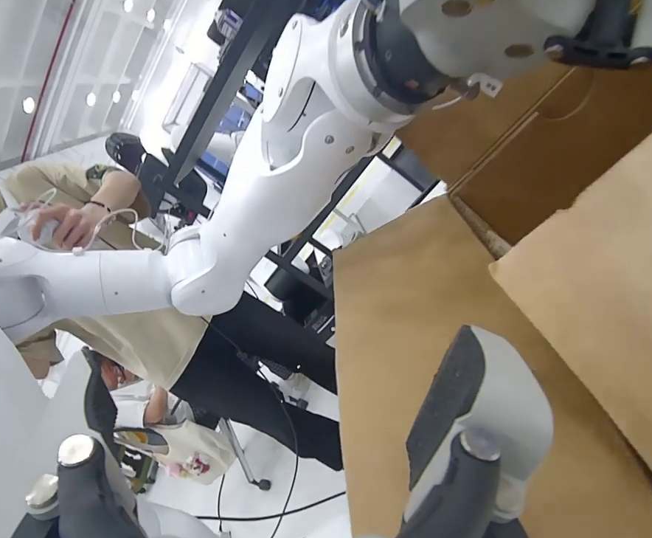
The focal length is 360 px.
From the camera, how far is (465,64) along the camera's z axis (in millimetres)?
181

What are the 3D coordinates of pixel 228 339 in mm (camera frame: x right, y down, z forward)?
(-265, 199, 943)

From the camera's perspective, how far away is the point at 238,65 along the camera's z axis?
2.421 ft

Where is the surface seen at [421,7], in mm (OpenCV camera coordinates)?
(40, -108, 160)

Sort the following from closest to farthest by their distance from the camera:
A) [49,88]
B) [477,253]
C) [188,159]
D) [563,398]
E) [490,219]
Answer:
[563,398] < [477,253] < [490,219] < [188,159] < [49,88]

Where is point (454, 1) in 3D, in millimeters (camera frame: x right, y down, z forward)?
(51, -106, 153)

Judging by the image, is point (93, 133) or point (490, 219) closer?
point (490, 219)

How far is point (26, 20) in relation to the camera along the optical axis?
371.9 centimetres

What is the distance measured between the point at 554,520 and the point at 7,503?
0.378 m

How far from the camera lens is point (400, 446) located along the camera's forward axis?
17.4cm

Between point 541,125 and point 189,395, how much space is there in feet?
2.930

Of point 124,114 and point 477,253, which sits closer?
point 477,253

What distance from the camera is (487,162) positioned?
1.074ft

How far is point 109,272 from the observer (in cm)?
43.5

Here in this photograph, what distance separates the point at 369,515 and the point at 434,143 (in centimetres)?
29.0

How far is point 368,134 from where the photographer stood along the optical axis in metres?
0.265

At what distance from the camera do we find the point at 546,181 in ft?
1.100

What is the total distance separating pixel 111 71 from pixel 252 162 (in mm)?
5846

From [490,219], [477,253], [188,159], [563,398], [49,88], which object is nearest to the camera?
[563,398]

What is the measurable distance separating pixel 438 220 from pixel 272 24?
720 millimetres

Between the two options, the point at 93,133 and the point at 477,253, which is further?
the point at 93,133

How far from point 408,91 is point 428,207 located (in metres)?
0.149

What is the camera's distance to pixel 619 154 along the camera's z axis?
0.321 m
